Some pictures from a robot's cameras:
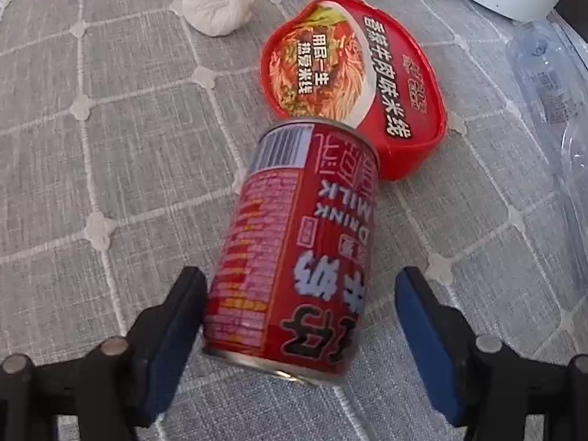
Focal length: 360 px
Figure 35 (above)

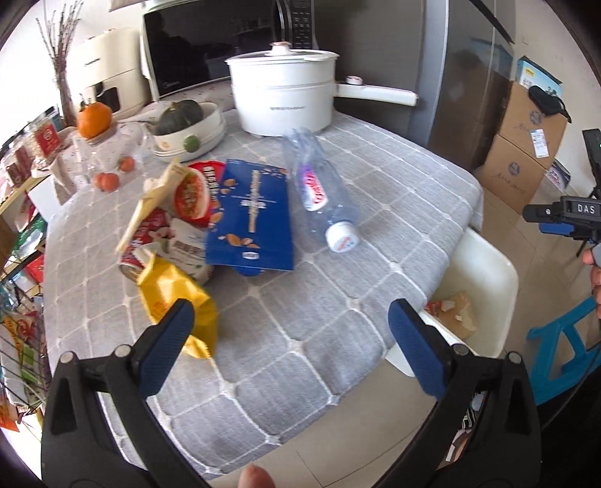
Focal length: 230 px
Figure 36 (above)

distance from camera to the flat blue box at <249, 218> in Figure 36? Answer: 25.0cm.
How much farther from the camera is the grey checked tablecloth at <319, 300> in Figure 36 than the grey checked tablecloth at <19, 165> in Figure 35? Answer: 8.1cm.
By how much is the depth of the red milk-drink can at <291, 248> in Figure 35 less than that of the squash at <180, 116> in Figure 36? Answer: 27.2cm.
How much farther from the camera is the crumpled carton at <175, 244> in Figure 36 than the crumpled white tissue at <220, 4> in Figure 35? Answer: 3.9cm.
